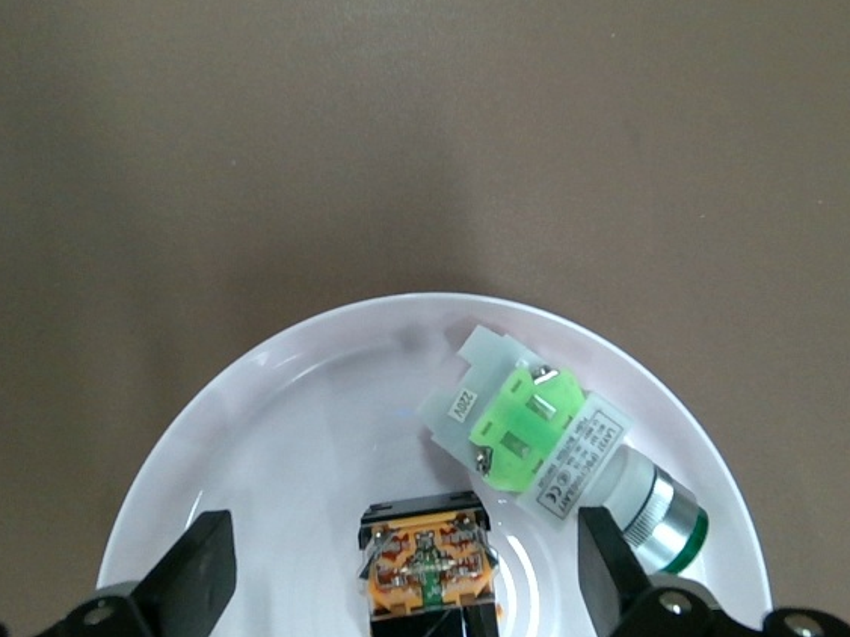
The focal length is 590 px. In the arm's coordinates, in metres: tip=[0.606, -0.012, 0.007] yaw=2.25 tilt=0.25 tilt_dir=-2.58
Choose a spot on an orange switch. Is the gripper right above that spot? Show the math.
Orange switch: at (428, 563)
Spot straight below the gripper: (406, 518)
Offset right in the image: about 0.006 m
Offset up in the image: about -0.009 m
Image right, in the arm's axes = (cos(yaw), sin(yaw)) = (cos(2.25), sin(2.25)) = (-0.628, 0.778)
Image up, in the arm's axes = (-sin(yaw), cos(yaw)) = (-0.778, -0.628)
Move = offset right * image right + offset up * image up = 0.006 * (-0.628, 0.778) + (-0.009) * (-0.778, -0.628) = (0.003, 0.010) m
New position = tip + move = (0.606, -0.012) + (0.003, 0.010) = (0.609, -0.002) m
Distance to move = sqrt(0.003^2 + 0.010^2) = 0.010 m
Lined up (within 0.02 m)? 0.010 < 0.02, so yes
